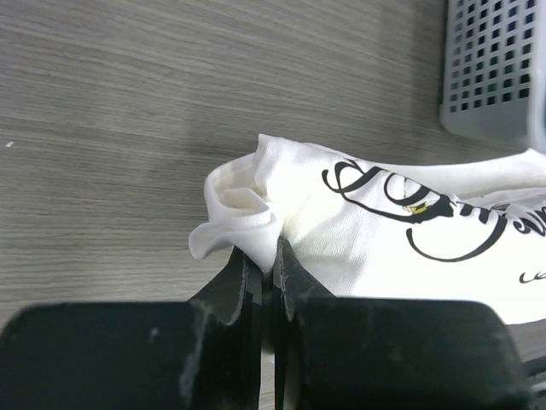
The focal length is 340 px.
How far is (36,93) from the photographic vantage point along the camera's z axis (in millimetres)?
181

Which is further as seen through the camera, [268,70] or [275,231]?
[268,70]

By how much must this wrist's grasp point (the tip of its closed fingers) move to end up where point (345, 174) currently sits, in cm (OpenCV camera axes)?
(3.7, -3.3, 1.0)

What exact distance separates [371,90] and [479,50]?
0.097 meters

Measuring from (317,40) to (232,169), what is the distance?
17.0cm

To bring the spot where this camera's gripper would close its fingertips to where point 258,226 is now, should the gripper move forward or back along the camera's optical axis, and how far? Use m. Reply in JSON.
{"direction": "back", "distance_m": 0.027}

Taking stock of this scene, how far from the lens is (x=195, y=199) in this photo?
0.749 feet

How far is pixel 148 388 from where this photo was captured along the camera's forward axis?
0.029m

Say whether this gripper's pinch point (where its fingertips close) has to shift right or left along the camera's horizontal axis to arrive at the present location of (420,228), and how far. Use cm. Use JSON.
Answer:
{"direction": "right", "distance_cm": 7.7}

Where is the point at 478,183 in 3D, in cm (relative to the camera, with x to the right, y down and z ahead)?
(12.9, -1.5, 21.0)

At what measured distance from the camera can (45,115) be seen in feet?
0.604

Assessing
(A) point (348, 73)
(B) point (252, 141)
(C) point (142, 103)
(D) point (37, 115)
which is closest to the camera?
(D) point (37, 115)

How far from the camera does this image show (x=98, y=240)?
20.3 centimetres

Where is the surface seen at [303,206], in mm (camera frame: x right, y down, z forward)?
(13, 0, 149)

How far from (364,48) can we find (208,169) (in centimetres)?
17.1

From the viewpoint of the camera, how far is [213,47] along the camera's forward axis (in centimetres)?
22.3

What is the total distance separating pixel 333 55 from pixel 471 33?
0.132 m

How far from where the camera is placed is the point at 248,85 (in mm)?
237

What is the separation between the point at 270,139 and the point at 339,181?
0.038m

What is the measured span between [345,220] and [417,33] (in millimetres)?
249

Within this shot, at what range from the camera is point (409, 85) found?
12.20 inches

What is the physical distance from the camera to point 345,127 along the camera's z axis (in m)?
0.281

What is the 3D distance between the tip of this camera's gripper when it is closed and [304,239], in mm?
17

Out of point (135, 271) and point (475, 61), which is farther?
point (475, 61)

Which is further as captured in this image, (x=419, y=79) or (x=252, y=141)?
(x=419, y=79)

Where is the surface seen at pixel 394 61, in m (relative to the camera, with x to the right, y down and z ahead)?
(0.109, -0.130, 0.299)

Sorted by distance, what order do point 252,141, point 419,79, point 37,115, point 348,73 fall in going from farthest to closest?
1. point 419,79
2. point 348,73
3. point 252,141
4. point 37,115
